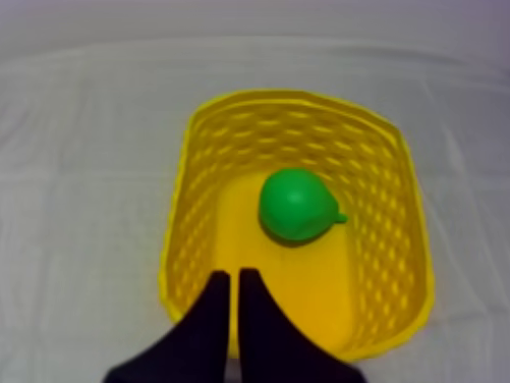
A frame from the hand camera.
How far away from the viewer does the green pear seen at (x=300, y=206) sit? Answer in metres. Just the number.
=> 0.329
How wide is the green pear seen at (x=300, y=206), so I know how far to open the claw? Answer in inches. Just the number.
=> 2.6
